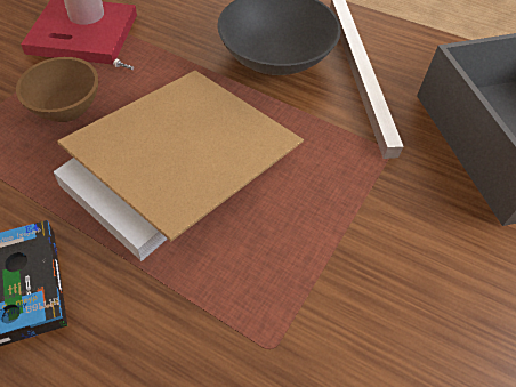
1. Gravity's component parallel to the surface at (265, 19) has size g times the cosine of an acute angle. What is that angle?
45°
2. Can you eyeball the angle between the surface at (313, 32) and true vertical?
44°
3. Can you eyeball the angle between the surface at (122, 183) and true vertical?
81°
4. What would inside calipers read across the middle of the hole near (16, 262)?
1.8 cm
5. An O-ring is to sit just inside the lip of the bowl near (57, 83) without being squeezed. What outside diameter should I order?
7.7 cm
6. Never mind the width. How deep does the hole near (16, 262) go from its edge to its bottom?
0.6 cm
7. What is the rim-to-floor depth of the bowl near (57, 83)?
3.1 cm
